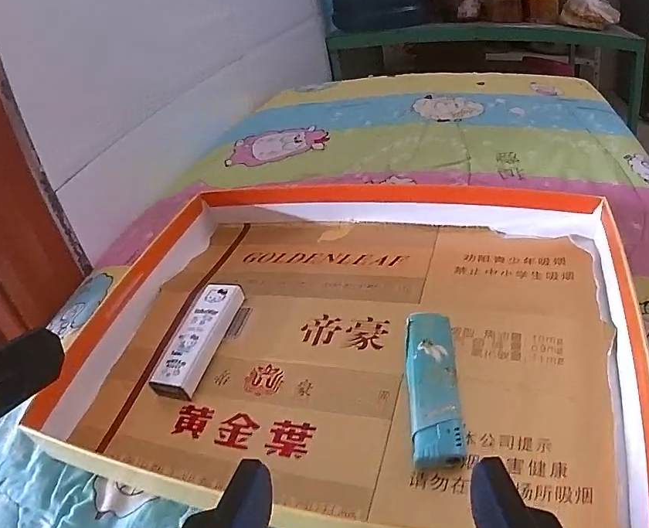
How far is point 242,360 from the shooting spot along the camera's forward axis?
251 millimetres

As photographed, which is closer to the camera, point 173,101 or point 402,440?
point 402,440

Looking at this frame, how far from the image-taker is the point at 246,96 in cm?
70.5

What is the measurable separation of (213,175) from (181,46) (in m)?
0.199

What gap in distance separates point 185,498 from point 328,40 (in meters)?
1.165

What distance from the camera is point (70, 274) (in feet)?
1.232

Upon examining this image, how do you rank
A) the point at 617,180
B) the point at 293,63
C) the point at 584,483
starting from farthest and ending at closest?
the point at 293,63, the point at 617,180, the point at 584,483

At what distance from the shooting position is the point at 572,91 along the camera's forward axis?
56.6cm

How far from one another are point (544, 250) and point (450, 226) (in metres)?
0.067

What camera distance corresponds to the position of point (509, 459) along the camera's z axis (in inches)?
6.89

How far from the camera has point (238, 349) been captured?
0.259m

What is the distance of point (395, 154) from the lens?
17.31 inches

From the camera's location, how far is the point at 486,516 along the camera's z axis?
93 millimetres

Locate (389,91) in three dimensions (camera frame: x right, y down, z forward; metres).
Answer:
(0.084, -0.244, 0.632)

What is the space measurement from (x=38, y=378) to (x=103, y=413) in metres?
0.129

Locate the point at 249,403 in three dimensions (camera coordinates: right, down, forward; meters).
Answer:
(-0.038, 0.068, 0.227)

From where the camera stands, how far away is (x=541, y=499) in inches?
6.19

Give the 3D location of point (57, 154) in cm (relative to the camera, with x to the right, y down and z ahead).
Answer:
(-23.0, -10.3, 35.8)

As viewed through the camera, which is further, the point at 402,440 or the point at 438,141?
the point at 438,141

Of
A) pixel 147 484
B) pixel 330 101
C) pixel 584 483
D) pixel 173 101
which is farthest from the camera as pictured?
pixel 330 101

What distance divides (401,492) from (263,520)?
9.1cm

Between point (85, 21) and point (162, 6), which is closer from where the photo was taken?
point (85, 21)

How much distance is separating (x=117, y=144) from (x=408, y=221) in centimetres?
29.9
